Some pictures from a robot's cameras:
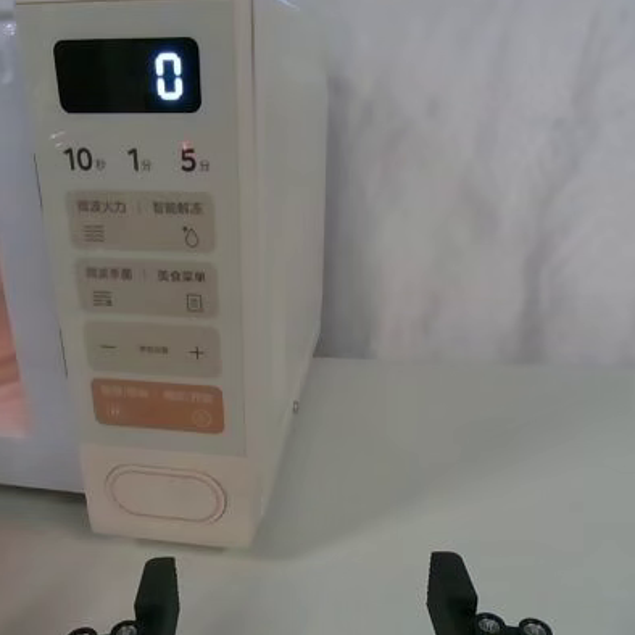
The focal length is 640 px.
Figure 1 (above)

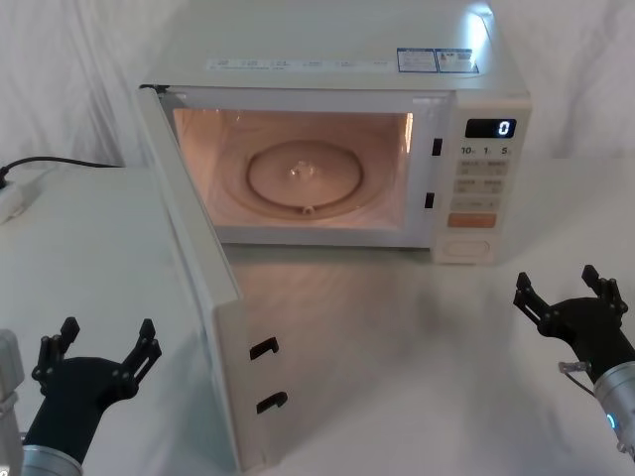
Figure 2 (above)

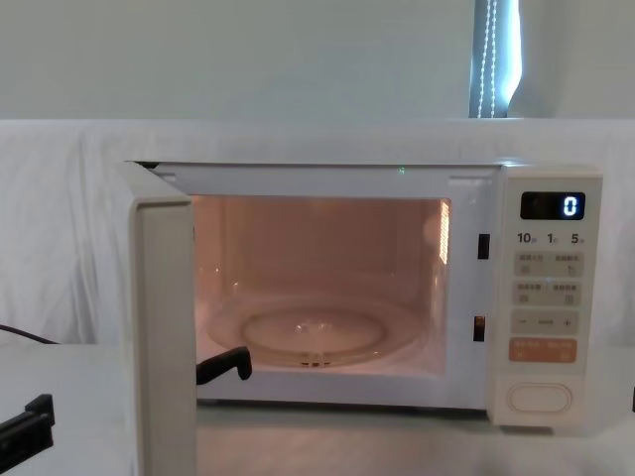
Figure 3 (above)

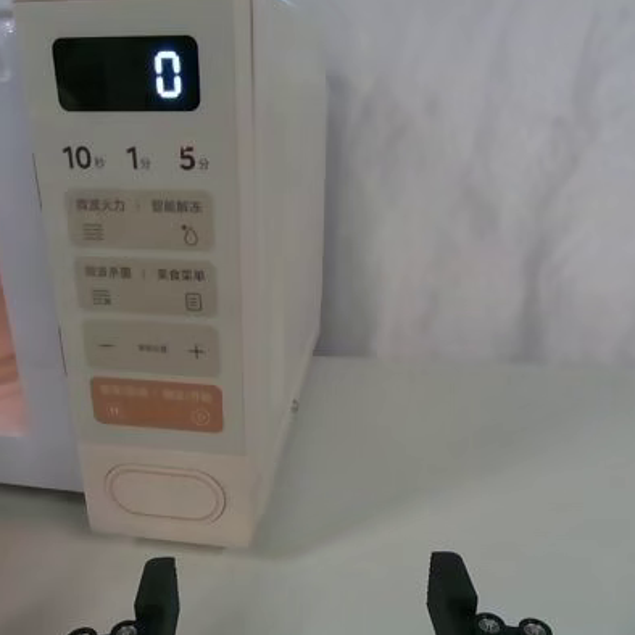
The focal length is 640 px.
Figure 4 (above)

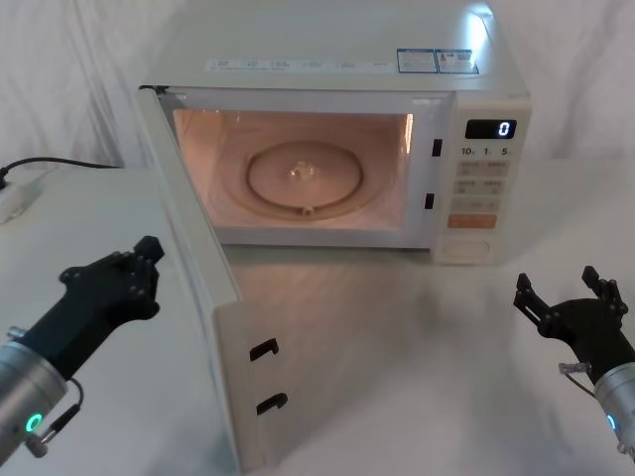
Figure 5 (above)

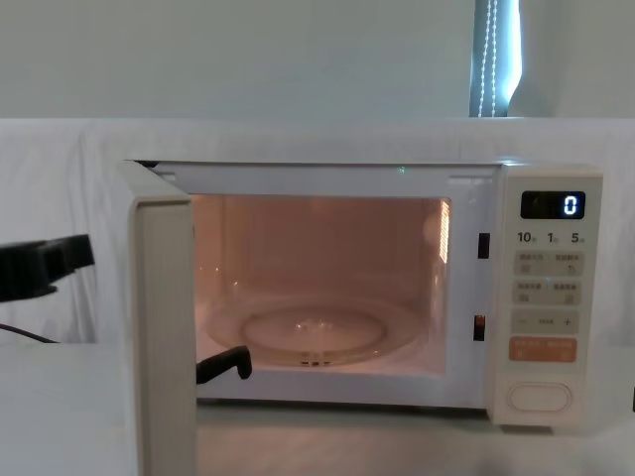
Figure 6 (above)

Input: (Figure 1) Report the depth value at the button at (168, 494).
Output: approximately 29.5 centimetres
